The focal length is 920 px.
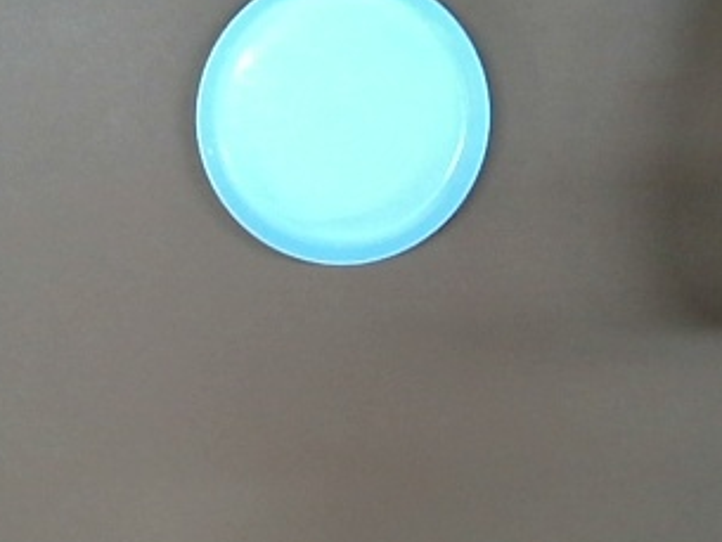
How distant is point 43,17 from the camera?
58.2cm

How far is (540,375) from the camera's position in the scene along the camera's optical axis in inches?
25.25

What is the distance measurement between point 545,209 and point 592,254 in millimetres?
45

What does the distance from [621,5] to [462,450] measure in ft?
1.029

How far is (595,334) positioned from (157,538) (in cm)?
34.4

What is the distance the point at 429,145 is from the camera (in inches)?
23.51

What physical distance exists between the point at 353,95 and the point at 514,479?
29.1 centimetres

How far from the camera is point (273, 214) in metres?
0.602

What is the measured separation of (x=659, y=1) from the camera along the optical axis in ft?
1.946

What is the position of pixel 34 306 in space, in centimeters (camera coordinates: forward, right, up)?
(62.1, -22.6, -2.5)

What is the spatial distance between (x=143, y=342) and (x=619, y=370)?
32.8 cm

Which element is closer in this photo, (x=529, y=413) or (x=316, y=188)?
(x=316, y=188)

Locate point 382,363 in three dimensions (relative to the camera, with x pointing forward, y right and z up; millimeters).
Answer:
(637, 14, -64)

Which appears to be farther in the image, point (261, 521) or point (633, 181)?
point (261, 521)

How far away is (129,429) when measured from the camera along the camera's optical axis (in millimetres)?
641

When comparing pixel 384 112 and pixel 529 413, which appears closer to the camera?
pixel 384 112

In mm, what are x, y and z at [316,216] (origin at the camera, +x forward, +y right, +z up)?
(606, -30, 36)

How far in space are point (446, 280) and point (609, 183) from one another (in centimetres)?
12.4

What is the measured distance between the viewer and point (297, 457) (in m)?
0.649

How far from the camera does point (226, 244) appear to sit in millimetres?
616

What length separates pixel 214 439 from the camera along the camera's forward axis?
2.113 feet
